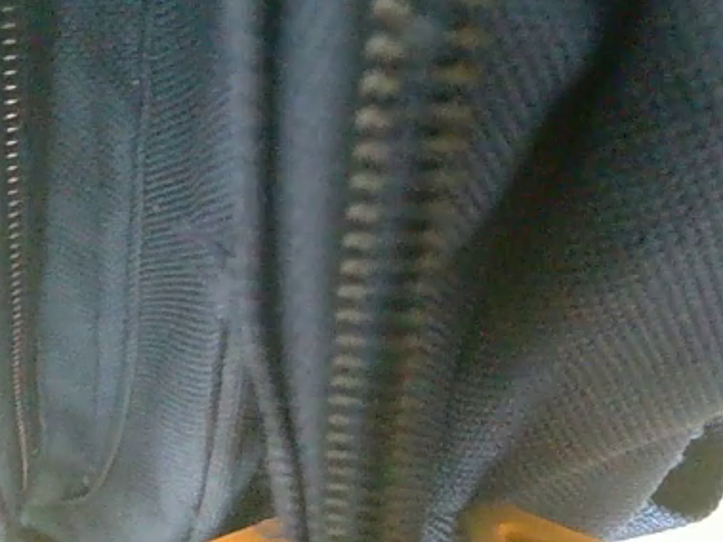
The camera sees the point at 123,338 at a depth of 4.2 inches.
The segment joining the point at 399,304 and the point at 645,8 has a length of 1.2 inches.
From the camera's viewpoint, the farther of the point at 82,315 and the point at 317,424 is the point at 82,315.
As far as I can tell, the point at 390,396 is 2.6 inches from the camera.
The real-world distance between the point at 413,500 and the point at 317,424 is approximately 0.5 inches.
The point at 399,304 sits 2.5 inches from the camera.
Measured from the camera, the point at 413,500 is 2.8 inches away.
